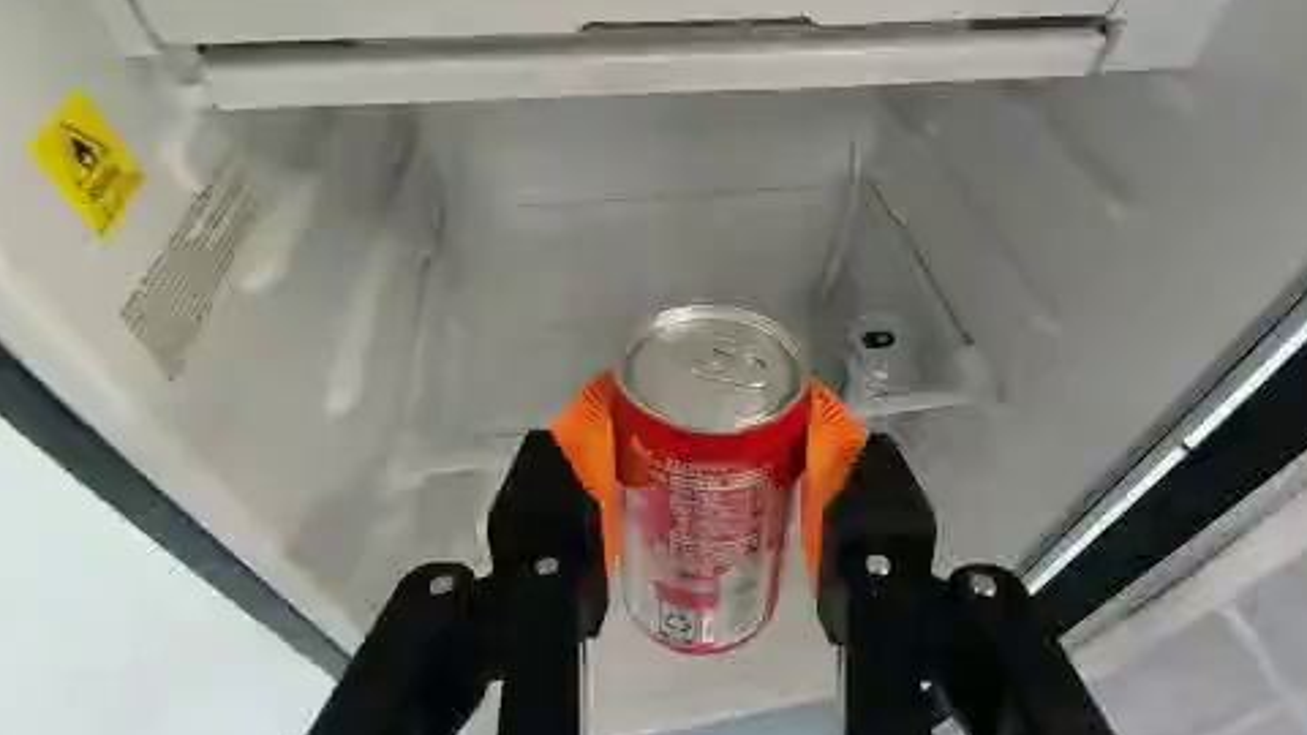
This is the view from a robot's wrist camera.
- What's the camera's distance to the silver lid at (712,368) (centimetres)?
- 18.2 centimetres
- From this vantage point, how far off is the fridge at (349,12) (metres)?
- 0.195 metres
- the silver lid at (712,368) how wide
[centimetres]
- 5.1 centimetres
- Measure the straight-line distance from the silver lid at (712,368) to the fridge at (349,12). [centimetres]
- 15.4 centimetres
